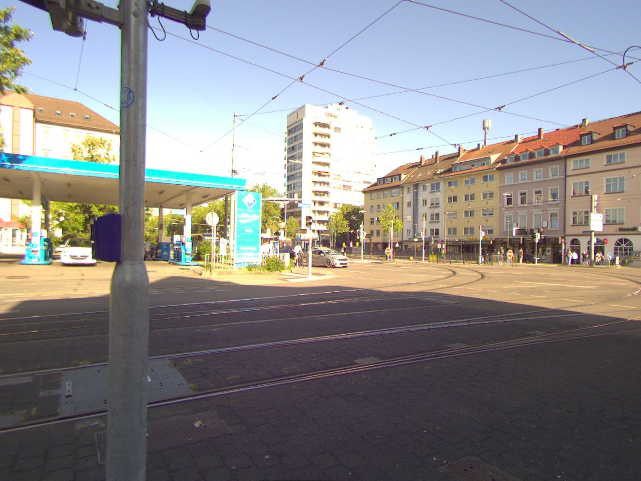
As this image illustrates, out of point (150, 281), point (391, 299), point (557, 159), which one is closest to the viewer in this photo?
point (391, 299)

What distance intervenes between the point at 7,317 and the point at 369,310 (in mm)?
6678

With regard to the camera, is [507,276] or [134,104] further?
[507,276]

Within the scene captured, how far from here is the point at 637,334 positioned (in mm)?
6537

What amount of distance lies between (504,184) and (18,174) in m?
62.8

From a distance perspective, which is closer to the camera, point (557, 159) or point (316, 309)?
point (316, 309)

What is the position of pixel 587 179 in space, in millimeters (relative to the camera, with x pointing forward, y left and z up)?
(54038, -35316, 7678)

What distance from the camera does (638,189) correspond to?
4955cm

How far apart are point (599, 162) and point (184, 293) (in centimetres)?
5921

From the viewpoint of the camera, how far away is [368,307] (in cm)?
879

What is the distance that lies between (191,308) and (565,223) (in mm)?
60639

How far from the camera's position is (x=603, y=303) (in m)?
10.2

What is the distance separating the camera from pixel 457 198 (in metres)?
71.1

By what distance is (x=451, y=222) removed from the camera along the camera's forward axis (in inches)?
2841

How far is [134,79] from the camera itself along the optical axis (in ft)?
5.14

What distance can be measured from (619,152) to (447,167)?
2656cm

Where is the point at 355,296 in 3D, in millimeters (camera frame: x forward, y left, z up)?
(10273, -909, -1409)

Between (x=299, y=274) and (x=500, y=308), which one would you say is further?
(x=299, y=274)

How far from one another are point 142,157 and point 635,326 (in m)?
8.56

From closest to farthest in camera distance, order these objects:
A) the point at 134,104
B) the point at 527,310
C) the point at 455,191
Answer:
the point at 134,104 → the point at 527,310 → the point at 455,191

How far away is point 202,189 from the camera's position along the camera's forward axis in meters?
25.9

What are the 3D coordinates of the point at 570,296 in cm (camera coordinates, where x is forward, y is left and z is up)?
(1146, -702, -151)

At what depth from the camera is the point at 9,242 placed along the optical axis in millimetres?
43700
